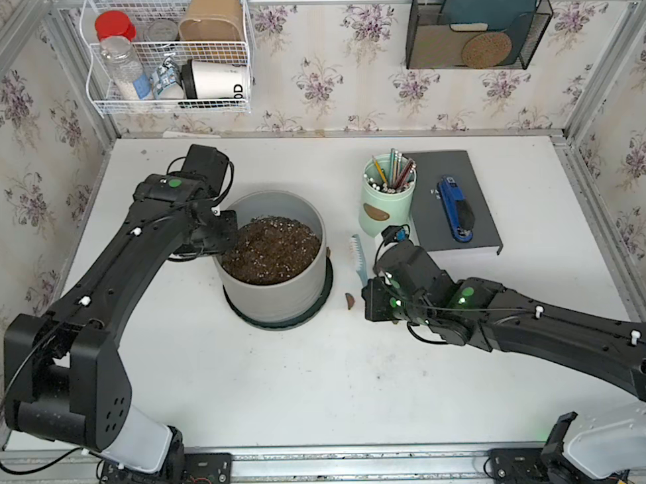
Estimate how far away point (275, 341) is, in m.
0.89
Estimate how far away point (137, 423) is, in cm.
56.4
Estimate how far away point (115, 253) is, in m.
0.51
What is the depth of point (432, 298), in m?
0.64
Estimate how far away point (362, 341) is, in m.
0.89
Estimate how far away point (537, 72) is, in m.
1.16
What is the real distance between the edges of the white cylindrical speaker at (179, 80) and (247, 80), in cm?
12.9
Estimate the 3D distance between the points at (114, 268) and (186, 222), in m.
0.11
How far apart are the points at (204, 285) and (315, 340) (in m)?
0.25
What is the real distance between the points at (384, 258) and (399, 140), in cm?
61.5
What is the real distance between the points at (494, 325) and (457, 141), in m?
0.75
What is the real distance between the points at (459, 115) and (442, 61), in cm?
26.2
